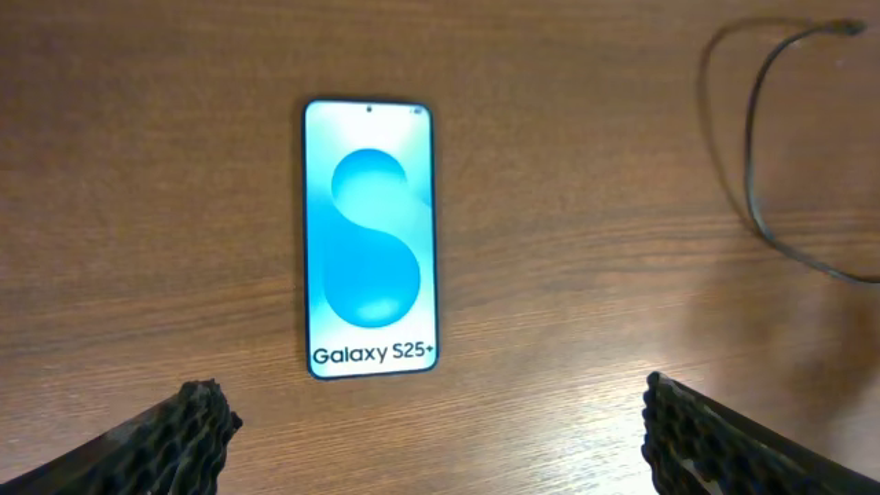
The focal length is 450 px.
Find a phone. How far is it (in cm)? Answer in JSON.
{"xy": [367, 146], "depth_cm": 25.9}
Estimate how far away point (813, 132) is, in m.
0.35
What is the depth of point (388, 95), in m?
0.27
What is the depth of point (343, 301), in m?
0.25
